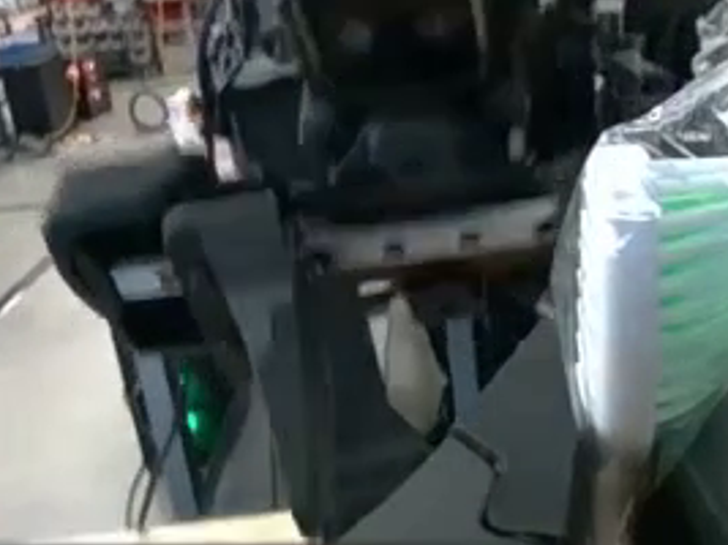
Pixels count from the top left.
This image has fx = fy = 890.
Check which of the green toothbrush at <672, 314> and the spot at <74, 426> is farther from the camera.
the spot at <74, 426>
